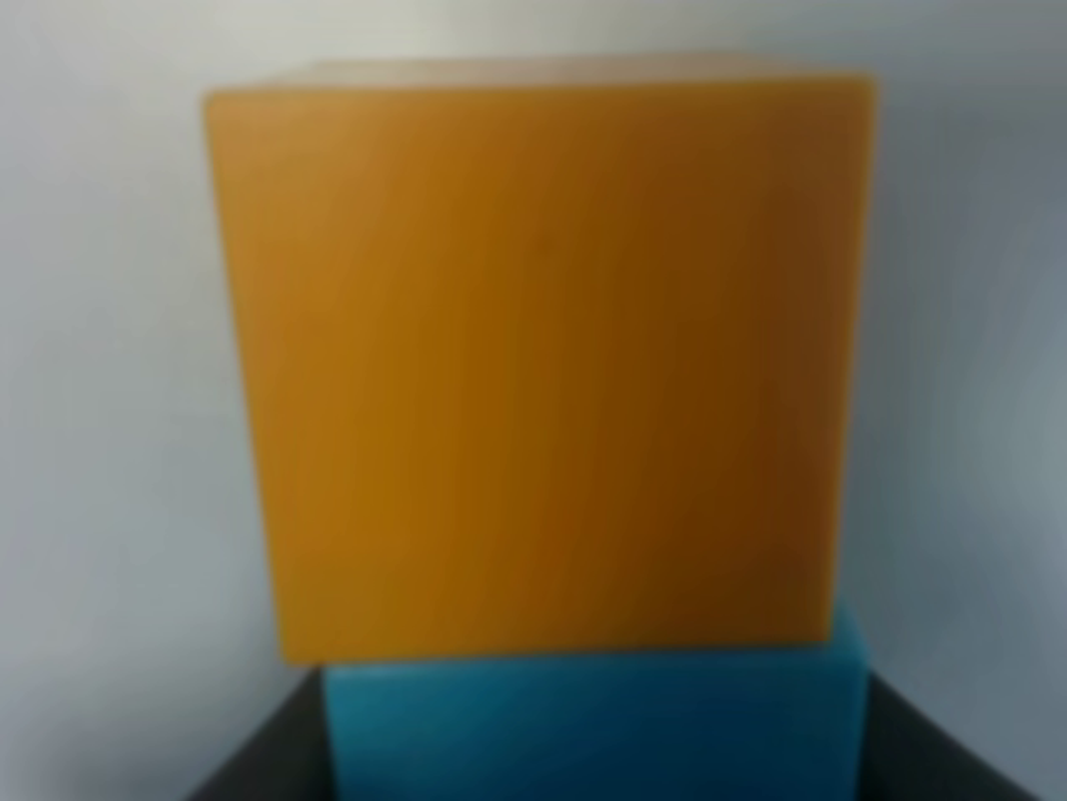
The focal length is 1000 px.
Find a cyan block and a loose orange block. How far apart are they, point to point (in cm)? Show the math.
Cyan block: at (592, 726), depth ≈ 8.5 cm
Loose orange block: at (536, 369), depth ≈ 7.2 cm
Gap in the image plane ≈ 3.0 cm
Depth gap = 8.5 - 7.2 = 1.3 cm
Straight-line distance = sqrt(gap in the image plane^2 + depth gap^2) = sqrt(3.0^2 + 1.3^2) = 3.3 cm
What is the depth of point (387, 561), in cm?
7.8
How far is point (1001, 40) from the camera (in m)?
0.098
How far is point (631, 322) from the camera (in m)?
0.071
